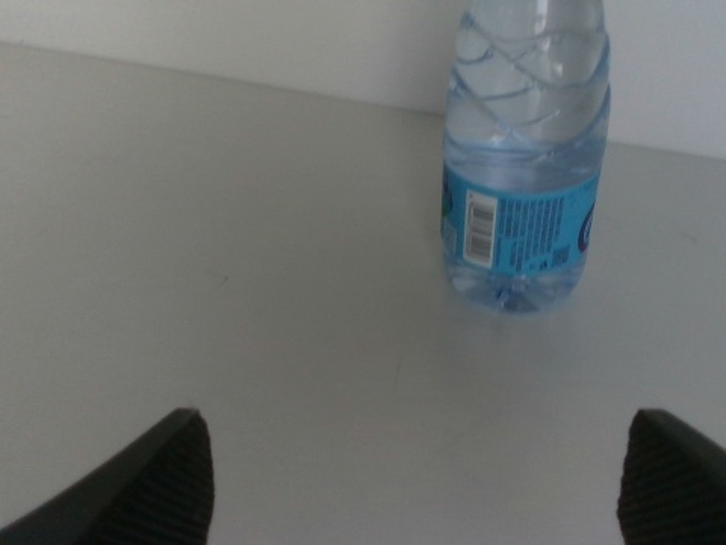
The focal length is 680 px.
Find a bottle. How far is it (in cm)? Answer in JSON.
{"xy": [527, 159], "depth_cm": 27.5}
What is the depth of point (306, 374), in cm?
28.5
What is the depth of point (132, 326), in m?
0.314
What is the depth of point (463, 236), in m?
0.302
